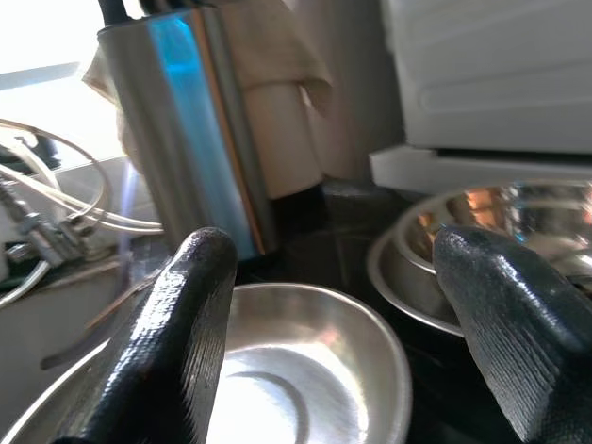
Would you say pixel x=298, y=130 sits under 60cm away from the camera? Write 1 for yes and 0 for no.
Answer: 1
Find which of pixel x=148, y=179 and pixel x=414, y=74 lies farther from the camera. Reply in plain English.
Answer: I think pixel x=414, y=74.
What's the depth of pixel x=278, y=238 in this frame? No need to be exact. Reply in plain English.
Answer: I'd estimate 40cm.
Identify whichever of pixel x=384, y=434 and pixel x=475, y=223 lies farther from the camera. Reply in plain English.
Answer: Looks like pixel x=475, y=223.
Straight-line distance, pixel x=384, y=434 to pixel x=278, y=238? No need to be exact. Reply in plain English.
Answer: Around 26cm.
What depth does the camera see pixel x=305, y=299 at? No need to be exact. Reply in plain English.
Answer: That's 24cm.
